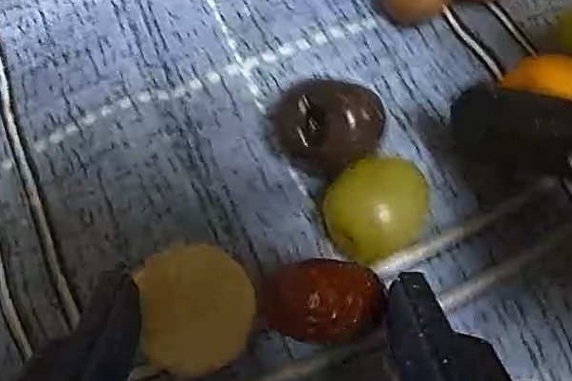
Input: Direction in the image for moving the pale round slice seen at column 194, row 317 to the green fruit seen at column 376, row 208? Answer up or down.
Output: up
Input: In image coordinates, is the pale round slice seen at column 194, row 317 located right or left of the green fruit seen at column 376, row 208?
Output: left
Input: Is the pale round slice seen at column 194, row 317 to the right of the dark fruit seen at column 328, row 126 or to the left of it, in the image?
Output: left
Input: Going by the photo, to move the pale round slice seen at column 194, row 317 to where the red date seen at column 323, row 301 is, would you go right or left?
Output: right
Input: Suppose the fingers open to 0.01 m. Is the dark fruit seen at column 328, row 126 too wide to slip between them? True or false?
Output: true
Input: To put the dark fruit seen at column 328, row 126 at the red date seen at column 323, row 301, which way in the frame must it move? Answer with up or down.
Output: down
